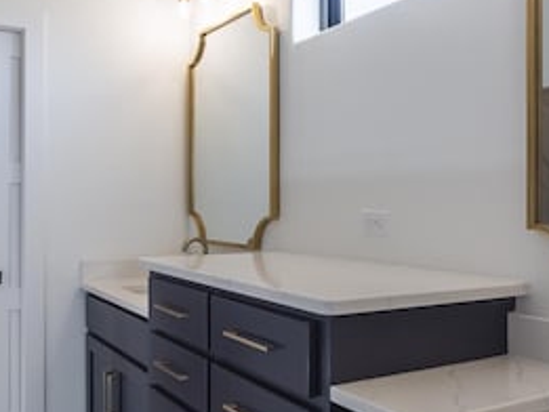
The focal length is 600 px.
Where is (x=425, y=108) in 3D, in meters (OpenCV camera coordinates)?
(0.43, -0.28, 1.82)

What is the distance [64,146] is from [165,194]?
0.54 m

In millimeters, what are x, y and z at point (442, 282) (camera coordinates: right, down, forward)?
(401, 189, 1528)

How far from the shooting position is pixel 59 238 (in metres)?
2.65

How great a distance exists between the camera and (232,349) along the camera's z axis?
1.49 meters

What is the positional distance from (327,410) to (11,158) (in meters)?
1.97

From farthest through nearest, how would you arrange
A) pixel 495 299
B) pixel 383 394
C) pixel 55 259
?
pixel 55 259 > pixel 495 299 > pixel 383 394

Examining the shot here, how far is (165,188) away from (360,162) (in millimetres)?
1212

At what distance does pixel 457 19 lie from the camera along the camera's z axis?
173 cm

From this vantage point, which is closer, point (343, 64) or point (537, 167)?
point (537, 167)

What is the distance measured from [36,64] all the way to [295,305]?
6.23 feet

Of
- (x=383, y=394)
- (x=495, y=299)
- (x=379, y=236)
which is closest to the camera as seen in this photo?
(x=383, y=394)

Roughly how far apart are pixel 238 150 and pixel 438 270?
1.13m

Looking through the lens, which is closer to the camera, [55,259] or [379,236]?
[379,236]

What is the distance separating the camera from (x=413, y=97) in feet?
6.10

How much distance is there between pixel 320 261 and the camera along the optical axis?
81.0 inches

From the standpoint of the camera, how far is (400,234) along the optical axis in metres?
1.91

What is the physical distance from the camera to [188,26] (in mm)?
3001

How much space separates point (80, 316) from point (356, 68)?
1.65 metres

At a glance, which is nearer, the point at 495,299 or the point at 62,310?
the point at 495,299

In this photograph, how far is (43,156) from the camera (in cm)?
259

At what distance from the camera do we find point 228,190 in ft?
8.80

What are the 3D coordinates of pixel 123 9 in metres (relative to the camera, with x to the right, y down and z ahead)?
(-0.74, -0.94, 2.83)
